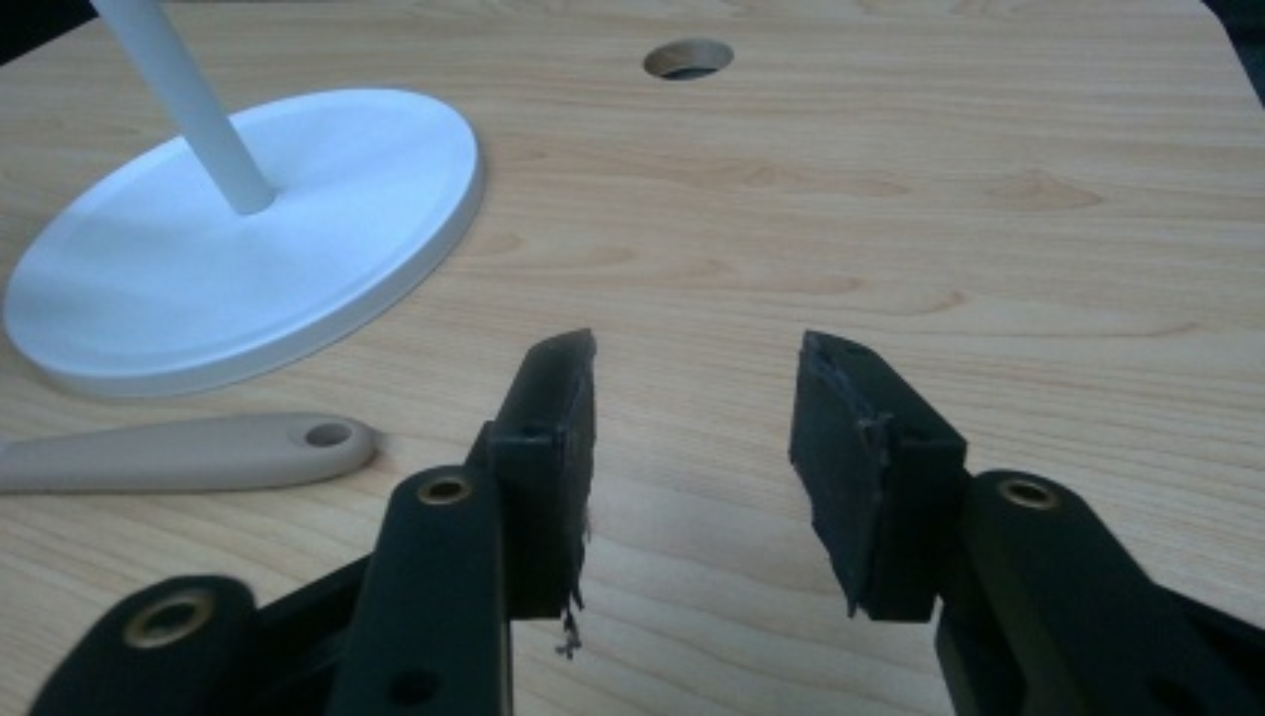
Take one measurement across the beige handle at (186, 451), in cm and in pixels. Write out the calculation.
Actual span ≈ 2.1 cm
Edges: (185, 422), (189, 490)
Span in the image = sqrt((189 - 185)^2 + (490 - 422)^2) = 68 px
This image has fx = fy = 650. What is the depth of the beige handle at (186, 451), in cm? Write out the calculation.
Distance = focal length * actual span / span in the image = 650 * 2.1 / 68 = 20.1 cm
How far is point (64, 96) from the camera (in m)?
0.449
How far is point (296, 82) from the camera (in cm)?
41.0
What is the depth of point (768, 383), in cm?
20.2
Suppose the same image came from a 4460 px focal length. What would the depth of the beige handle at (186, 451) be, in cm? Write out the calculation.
Distance = focal length * actual span / span in the image = 4460 * 2.1 / 68 = 137.7 cm
